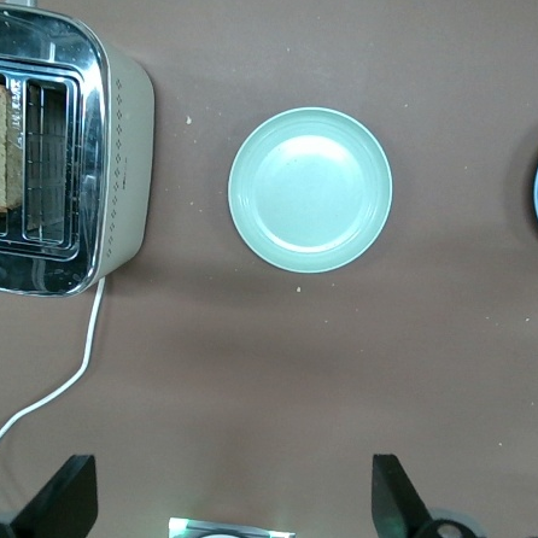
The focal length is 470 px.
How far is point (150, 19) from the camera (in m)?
0.544
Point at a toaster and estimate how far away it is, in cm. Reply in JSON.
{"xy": [123, 150], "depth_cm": 45.9}
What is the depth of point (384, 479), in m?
0.133
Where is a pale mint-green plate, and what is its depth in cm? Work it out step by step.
Position in the image: (310, 189)
Endpoints: (310, 107), (310, 273)
Size in pixels = 273 − 107 = 166 px
Real size ≈ 19.9 cm
Depth = focal length × real size ÷ size in pixels = 470 × 19.9 ÷ 166 = 56.3 cm
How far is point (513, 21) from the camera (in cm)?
53.9
